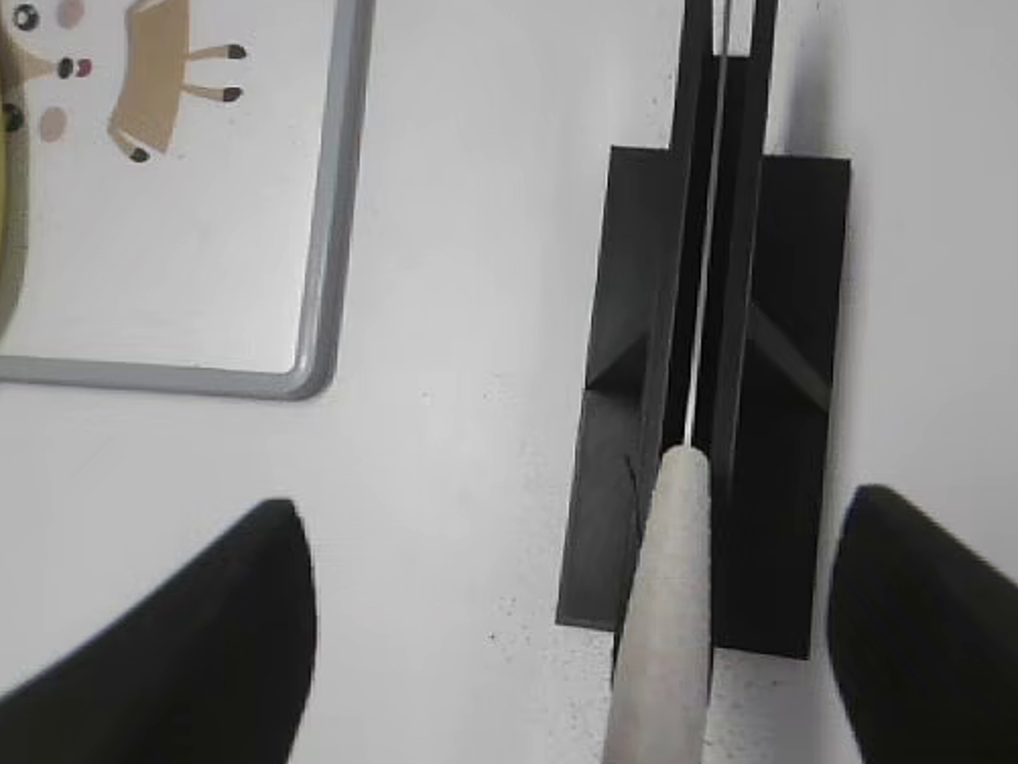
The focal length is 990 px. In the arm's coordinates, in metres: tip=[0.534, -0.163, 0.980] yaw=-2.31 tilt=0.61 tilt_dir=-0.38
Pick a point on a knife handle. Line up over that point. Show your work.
Knife handle: pixel (673, 667)
Going straight down, the gripper lands at: (652, 553)
Gap right in the image ≈ 0.004 m
Gap up in the image ≈ -0.019 m
Image right, in the arm's axes = (cos(yaw), sin(yaw)) = (cos(-2.31), sin(-2.31)) = (-0.674, -0.739)
Image up, in the arm's axes = (-sin(yaw), cos(yaw)) = (0.739, -0.674)
Move = gap right * image right + gap up * image up = 0.004 * (-0.674, -0.739) + (-0.019) * (0.739, -0.674) = (-0.017, 0.010) m
Target = tip + move = (0.534, -0.163) + (-0.017, 0.010) = (0.517, -0.153) m
Distance to move = sqrt((-0.017)^2 + 0.010^2) = 0.01972 m
Lined up already (within 0.02 m)? 0.01972 < 0.02, so yes
